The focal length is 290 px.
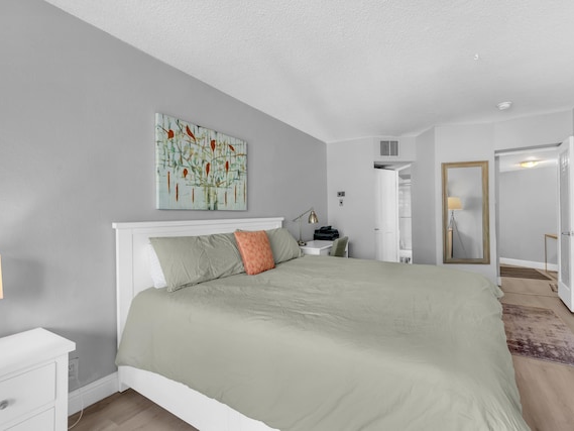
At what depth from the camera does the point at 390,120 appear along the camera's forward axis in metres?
3.99

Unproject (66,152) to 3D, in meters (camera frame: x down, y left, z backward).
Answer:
(-0.39, 1.39, -1.86)

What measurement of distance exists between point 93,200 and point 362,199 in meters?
3.86

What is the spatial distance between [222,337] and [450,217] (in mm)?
4047

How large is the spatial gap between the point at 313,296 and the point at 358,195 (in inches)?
133

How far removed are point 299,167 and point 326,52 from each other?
6.78ft

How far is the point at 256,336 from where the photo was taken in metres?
1.32

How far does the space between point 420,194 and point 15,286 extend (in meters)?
4.88

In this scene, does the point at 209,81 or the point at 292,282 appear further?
the point at 209,81

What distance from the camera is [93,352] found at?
196 cm

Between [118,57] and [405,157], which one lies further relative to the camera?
[405,157]

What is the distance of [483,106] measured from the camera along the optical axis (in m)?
3.45

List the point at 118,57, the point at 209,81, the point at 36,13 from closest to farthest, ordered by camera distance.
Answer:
1. the point at 36,13
2. the point at 118,57
3. the point at 209,81

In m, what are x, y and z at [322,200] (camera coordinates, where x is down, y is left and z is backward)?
(-0.26, -0.62, -4.93)

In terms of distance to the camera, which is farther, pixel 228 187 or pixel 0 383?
pixel 228 187

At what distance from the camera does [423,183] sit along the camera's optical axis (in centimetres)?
463

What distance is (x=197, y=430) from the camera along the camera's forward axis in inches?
65.7

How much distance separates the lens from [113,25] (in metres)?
2.01

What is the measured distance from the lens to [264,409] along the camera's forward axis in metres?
1.24

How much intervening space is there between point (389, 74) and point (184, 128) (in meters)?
1.94

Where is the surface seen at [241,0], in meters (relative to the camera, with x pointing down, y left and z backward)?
(-1.30, 0.27, -1.75)

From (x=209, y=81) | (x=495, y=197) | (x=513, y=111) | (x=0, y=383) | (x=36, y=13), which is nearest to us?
(x=0, y=383)

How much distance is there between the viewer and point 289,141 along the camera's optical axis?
403 cm
